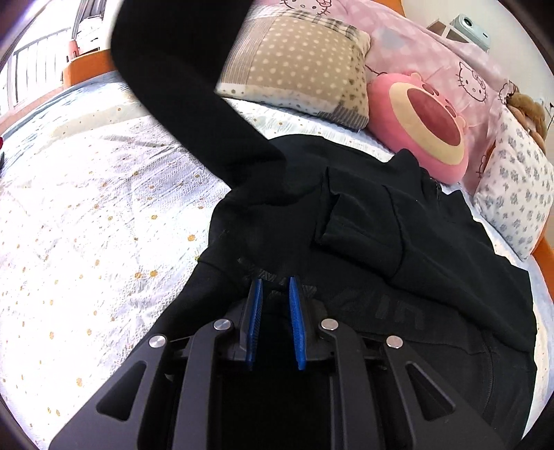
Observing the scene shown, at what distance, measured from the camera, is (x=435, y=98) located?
334mm

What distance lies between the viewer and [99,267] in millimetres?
104

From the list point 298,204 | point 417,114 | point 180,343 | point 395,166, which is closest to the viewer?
point 180,343

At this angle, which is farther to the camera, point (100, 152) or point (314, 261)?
point (100, 152)

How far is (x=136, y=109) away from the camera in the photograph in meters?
0.252

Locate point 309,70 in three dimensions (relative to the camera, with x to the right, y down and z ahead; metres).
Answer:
(0.066, -0.314, 0.330)

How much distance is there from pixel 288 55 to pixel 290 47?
0.070 ft

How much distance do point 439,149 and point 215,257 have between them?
49.4cm

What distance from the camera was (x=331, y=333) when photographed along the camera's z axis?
0.070m

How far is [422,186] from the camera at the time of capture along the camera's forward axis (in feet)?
0.880

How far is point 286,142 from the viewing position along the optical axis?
229 millimetres

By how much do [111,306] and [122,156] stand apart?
0.175 metres

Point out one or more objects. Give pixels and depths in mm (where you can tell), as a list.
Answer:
- bed (87, 225)
- dotted pillow (297, 65): 327 mm
- black garment (399, 249): 131 mm
- pink plush cushion (422, 125): 337 mm

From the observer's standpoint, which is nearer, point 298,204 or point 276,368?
point 276,368

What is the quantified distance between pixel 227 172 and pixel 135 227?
8.2 centimetres

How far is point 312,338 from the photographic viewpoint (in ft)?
0.233

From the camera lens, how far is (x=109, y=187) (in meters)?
0.152

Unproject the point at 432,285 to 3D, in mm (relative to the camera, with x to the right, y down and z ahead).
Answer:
(114, 41, 121)
